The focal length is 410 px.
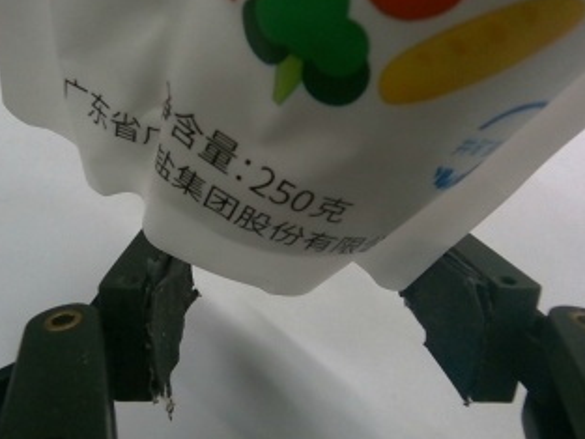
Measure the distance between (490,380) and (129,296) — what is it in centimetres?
6.5

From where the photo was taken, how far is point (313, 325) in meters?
0.143

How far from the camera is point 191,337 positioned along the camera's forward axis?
0.428ft

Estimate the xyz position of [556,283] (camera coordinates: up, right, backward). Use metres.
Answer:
(-0.028, 0.114, -0.184)

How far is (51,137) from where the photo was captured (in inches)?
7.08

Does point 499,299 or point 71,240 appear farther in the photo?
point 71,240

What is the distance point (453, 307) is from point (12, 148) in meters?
0.185

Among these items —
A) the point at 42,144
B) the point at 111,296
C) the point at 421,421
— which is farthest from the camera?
the point at 42,144

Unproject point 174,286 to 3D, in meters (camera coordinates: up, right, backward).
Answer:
(-0.014, -0.024, -0.081)

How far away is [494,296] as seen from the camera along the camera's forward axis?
0.070 m

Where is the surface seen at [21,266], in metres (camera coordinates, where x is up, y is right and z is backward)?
(-0.016, -0.094, -0.133)

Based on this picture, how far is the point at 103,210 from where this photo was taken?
158 mm

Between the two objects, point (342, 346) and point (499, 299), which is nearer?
point (499, 299)

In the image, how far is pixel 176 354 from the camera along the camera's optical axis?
8.5 centimetres

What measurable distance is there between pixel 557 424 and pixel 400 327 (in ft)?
0.290

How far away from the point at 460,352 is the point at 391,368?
65 millimetres

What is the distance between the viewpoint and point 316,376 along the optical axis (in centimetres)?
13.1

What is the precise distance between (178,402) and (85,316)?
0.206ft

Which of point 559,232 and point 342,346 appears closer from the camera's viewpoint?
point 342,346

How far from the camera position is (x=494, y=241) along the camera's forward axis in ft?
0.639

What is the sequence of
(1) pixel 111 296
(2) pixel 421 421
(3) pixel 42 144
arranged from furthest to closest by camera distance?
(3) pixel 42 144
(2) pixel 421 421
(1) pixel 111 296

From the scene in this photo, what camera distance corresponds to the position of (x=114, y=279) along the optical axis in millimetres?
69
